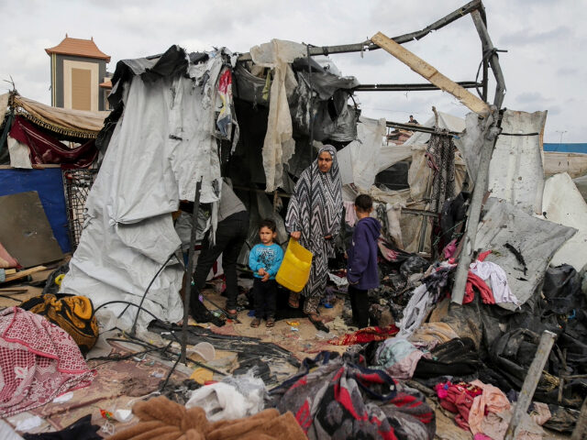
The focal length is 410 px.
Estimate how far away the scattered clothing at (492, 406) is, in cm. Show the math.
Endpoints: (475, 380), (475, 434)
Actual size ≈ 37.9 cm
Apparent size = 434 − 380 = 54 px
Depth = focal length × actual size / apparent size = 410 × 37.9 / 54 = 287.8 cm
